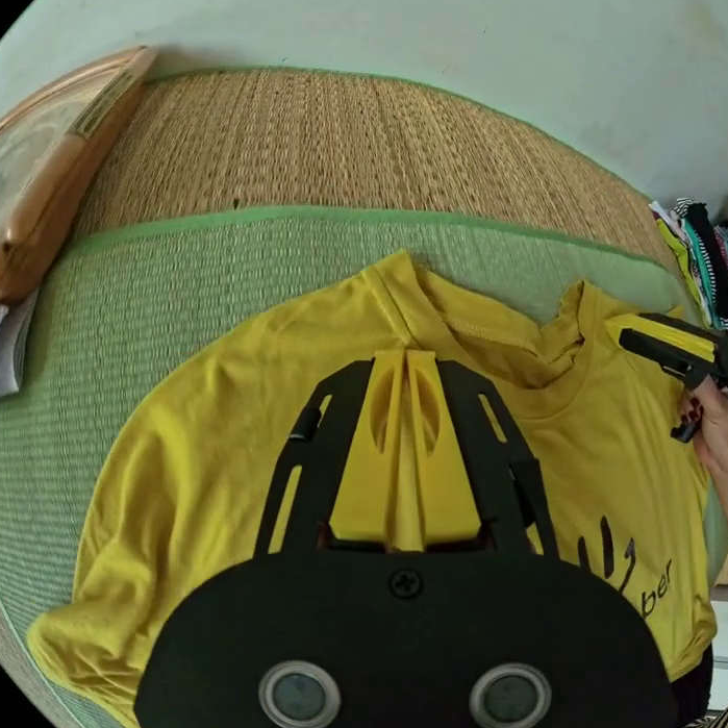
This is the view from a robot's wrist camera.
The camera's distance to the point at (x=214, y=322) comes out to 5.9 inches.
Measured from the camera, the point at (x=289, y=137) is 7.8 inches away.
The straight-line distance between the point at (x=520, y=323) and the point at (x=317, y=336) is 5.6 inches.
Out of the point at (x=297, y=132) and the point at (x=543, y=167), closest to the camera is the point at (x=297, y=132).
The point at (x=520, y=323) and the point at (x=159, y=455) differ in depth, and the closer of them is the point at (x=159, y=455).
